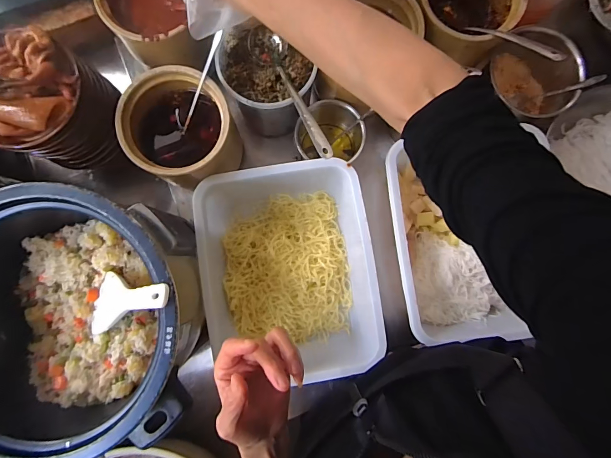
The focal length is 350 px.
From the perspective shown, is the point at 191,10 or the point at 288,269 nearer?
the point at 191,10

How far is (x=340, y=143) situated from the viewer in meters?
0.667

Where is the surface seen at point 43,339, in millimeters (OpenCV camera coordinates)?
(-406, 171, 544)

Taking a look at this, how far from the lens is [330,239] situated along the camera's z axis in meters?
0.651

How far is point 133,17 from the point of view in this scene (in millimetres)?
562

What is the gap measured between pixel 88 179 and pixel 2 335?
0.302 meters

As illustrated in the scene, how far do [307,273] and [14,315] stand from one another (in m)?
0.458

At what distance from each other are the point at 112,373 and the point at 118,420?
117 mm

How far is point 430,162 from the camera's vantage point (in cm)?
26.4

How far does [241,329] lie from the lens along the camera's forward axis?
1.982 ft

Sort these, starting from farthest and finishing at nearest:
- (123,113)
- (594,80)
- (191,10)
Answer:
(594,80) → (123,113) → (191,10)

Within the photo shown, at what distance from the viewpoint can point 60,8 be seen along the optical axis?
2.129 feet

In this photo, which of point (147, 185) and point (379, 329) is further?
point (147, 185)

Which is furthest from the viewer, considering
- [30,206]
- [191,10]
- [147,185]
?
[147,185]

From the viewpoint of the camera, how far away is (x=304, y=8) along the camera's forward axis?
298mm

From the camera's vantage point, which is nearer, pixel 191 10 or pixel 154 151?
pixel 191 10

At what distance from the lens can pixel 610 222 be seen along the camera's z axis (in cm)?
17.9

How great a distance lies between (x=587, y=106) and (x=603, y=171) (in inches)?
4.94

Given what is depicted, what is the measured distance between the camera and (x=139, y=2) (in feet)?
1.840

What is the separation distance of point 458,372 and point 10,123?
0.615 metres

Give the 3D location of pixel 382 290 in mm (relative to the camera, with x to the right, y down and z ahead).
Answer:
(164, 130, 745)

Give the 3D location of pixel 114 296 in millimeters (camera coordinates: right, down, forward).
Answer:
(-263, 93, 484)

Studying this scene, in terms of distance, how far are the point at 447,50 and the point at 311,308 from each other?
0.480 metres
